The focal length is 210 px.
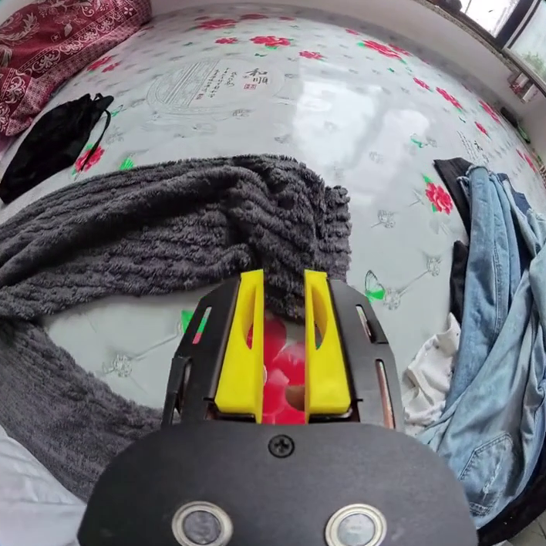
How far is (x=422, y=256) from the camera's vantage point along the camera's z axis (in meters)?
0.330

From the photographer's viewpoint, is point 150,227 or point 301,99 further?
point 301,99

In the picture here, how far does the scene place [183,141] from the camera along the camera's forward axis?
14.22 inches

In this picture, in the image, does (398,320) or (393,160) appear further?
(393,160)

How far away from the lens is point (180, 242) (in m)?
0.292

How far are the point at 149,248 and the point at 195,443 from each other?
0.307 metres

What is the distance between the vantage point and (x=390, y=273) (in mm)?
317

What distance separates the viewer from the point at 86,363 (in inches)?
9.99

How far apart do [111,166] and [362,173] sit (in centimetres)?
50.2

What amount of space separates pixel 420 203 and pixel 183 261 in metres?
0.444

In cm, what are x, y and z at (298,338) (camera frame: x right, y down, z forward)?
(3.5, 9.0, 28.4)

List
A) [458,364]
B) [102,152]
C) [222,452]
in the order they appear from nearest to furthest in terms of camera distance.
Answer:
[222,452]
[458,364]
[102,152]

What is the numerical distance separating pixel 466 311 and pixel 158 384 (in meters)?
0.511

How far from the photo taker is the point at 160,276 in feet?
0.937

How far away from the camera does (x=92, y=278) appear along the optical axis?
0.279 metres

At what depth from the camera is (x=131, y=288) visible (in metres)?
0.282

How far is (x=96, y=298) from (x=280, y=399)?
1.072ft

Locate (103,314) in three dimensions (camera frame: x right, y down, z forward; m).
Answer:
(-0.269, 0.063, 0.277)

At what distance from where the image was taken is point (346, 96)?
43.3cm

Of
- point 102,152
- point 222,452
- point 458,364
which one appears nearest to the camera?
point 222,452

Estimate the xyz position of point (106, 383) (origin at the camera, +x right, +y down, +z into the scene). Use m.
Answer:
(-0.261, 0.170, 0.249)

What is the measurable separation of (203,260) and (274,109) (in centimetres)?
36.8
